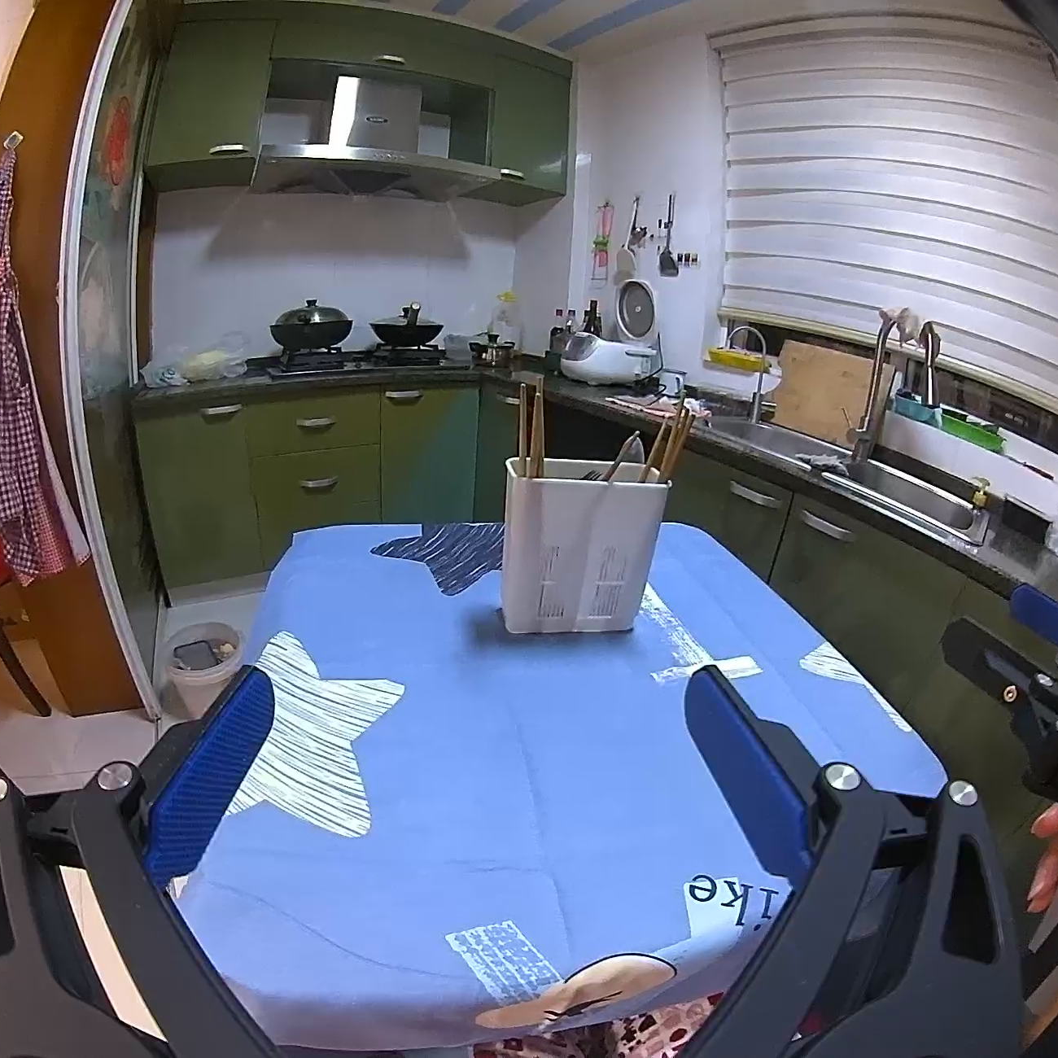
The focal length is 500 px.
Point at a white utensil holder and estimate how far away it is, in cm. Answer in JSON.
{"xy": [579, 541], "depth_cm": 43.5}
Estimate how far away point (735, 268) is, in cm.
143.7
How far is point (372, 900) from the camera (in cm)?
22.2
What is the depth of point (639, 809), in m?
0.29
